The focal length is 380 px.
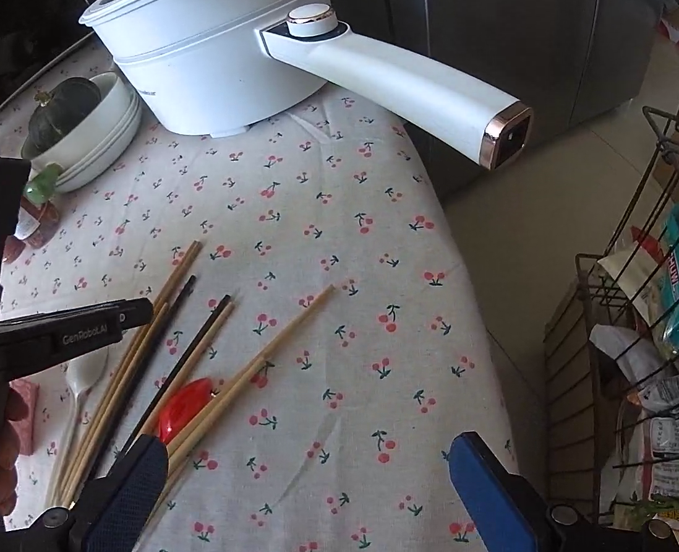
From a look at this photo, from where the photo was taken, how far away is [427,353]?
0.215 metres

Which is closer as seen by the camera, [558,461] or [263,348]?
[263,348]

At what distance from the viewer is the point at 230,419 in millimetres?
214

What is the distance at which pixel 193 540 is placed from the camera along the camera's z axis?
6.90 inches

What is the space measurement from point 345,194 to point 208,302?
0.130 meters

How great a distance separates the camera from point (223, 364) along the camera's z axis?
234mm

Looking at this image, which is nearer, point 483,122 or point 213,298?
point 483,122

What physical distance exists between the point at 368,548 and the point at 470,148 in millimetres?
215

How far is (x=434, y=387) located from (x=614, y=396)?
20.6cm

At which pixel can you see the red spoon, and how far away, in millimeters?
[185,409], 214 millimeters

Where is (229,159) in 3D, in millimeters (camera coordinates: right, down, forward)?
(-100, -111, 335)

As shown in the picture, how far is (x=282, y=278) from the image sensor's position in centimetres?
26.0

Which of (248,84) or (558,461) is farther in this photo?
(558,461)

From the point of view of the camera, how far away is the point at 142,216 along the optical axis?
32.1 cm

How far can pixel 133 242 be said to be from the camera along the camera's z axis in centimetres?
30.6

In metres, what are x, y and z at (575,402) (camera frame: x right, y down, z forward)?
(0.246, 0.119, 0.322)

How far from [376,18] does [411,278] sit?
1.179 ft

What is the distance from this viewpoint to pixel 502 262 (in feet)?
1.873
